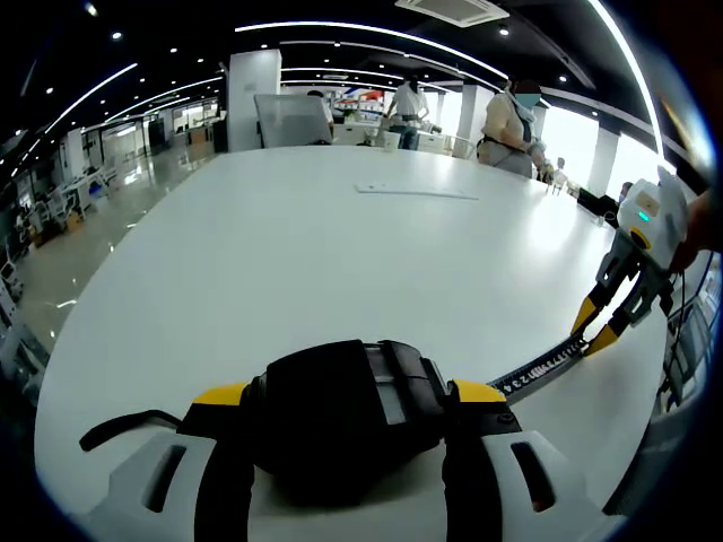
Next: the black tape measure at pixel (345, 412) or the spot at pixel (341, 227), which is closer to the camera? the black tape measure at pixel (345, 412)
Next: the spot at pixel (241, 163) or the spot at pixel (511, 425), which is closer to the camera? the spot at pixel (511, 425)
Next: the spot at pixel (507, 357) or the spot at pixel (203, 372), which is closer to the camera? the spot at pixel (203, 372)
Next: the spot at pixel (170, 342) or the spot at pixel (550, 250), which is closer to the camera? the spot at pixel (170, 342)
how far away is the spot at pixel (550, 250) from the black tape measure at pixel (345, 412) around 50.5 cm
